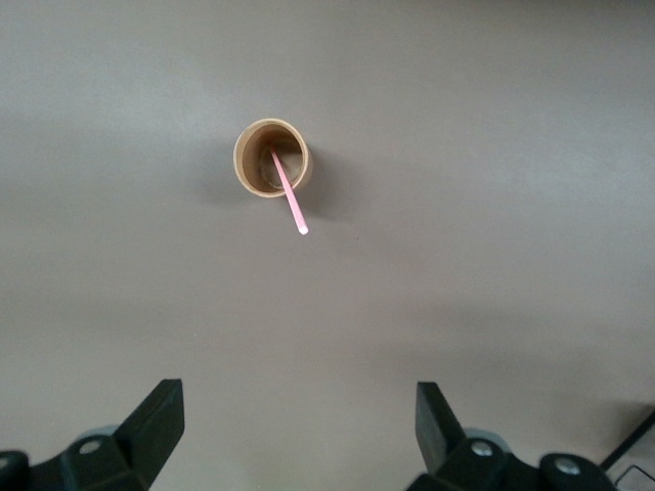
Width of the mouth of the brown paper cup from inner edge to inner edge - 7.3 cm
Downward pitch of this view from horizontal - 82 deg
